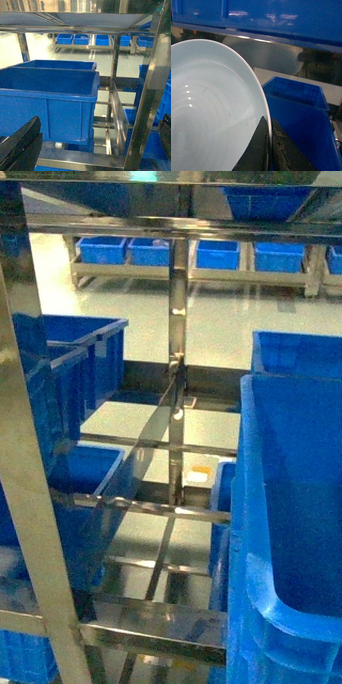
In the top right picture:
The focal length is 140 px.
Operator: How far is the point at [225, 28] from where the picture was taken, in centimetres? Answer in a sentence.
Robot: From the lens, the point at [225, 28] is about 25 centimetres away.
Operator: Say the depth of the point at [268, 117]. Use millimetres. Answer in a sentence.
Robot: From the lens, the point at [268, 117] is about 91 millimetres away.
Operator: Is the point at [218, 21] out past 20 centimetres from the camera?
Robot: yes
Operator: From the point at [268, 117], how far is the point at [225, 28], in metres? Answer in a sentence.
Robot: The distance from the point at [268, 117] to the point at [225, 28] is 0.21 metres.
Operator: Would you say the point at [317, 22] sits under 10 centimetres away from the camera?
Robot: no
